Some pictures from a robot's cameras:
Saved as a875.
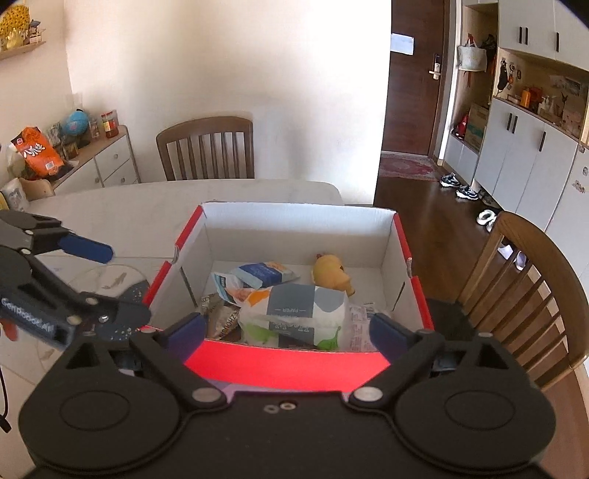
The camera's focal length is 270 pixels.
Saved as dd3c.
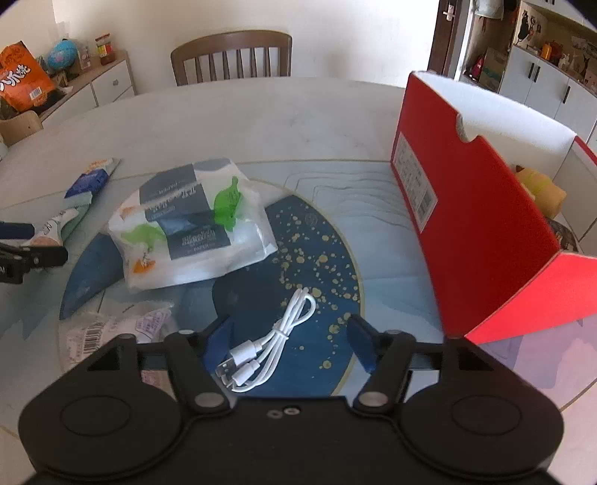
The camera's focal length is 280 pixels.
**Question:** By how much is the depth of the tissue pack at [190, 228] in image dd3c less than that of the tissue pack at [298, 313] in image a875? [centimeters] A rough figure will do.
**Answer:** 8 centimeters.

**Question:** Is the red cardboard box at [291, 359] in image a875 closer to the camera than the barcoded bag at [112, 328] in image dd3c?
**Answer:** No.

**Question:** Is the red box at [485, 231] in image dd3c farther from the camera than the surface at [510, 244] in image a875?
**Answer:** No.

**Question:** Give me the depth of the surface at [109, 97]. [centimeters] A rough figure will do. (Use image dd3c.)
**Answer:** 73 centimeters.

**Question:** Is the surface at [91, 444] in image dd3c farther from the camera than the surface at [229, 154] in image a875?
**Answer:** No.

